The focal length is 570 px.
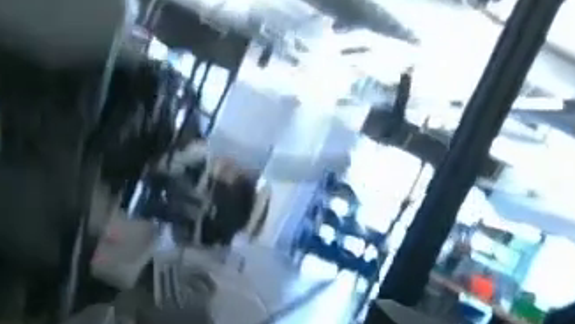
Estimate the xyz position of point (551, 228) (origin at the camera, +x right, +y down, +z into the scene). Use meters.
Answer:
(2.212, 0.587, 5.288)

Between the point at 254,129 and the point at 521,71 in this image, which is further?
the point at 254,129

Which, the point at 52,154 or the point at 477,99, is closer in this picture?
the point at 52,154

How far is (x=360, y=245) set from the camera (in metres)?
5.062

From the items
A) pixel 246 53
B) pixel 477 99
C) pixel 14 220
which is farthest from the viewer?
pixel 246 53

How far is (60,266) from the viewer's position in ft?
0.766

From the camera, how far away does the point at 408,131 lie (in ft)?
16.620

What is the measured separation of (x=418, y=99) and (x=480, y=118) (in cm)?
446.8

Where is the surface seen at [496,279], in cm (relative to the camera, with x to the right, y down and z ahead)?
(151.5, 87.9, 446.6)

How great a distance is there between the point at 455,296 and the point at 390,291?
4.121m

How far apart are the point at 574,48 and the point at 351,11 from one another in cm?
160.3

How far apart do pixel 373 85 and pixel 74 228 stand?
4.845m

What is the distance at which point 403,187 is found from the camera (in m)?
5.084

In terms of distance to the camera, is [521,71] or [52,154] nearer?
[52,154]

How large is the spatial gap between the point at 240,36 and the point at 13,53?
15.126 feet

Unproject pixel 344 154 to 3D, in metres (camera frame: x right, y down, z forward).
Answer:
(0.457, -0.054, 4.998)

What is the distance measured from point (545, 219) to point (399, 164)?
1359mm

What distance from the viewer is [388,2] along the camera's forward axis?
4.417 m

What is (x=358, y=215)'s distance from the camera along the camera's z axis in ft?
16.538

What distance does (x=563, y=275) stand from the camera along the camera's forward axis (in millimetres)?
4994

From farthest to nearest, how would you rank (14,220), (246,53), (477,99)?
(246,53) → (477,99) → (14,220)

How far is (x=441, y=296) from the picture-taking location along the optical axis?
15.295 feet

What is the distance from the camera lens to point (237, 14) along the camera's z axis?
183.74 inches
